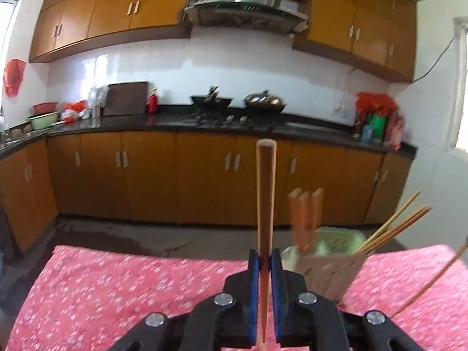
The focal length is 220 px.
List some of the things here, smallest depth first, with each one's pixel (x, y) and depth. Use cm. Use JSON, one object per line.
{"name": "light green plastic basket", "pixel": [328, 271], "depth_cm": 33.0}
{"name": "black wok", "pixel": [204, 103], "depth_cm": 137.8}
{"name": "gas stove", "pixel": [205, 119], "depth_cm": 145.1}
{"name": "dark cutting board", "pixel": [124, 98], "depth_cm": 149.1}
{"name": "black wok", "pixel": [256, 110], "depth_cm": 152.9}
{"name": "red bottle", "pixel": [152, 102], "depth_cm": 154.7}
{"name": "red plastic bag", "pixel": [383, 103], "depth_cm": 174.0}

